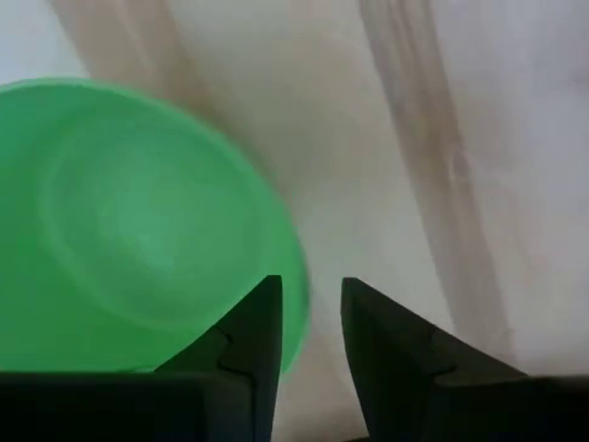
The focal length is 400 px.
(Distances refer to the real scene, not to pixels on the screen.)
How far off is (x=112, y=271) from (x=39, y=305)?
0.030 meters

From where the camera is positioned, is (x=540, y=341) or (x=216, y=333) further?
(x=540, y=341)

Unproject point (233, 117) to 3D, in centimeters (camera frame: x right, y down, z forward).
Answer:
(-2.0, -3.4, 13.2)

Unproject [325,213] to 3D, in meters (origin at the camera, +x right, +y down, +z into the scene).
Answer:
(0.011, -0.003, 0.144)

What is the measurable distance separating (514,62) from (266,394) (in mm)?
114

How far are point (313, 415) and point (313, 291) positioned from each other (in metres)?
0.068

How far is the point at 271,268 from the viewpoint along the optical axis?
153mm

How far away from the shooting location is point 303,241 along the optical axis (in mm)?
148

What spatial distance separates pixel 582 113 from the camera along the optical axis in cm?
12.4

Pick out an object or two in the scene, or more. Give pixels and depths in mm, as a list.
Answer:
- green mini bowl [106, 227]: 151 mm

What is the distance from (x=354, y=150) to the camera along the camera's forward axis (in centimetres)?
13.4

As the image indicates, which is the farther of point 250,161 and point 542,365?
point 542,365

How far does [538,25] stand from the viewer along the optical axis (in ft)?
0.381

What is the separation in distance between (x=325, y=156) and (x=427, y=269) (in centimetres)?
5.7

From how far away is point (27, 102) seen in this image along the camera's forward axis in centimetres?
12.1

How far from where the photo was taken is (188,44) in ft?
0.407

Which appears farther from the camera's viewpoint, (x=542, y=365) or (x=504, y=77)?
(x=542, y=365)

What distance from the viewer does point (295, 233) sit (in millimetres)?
147
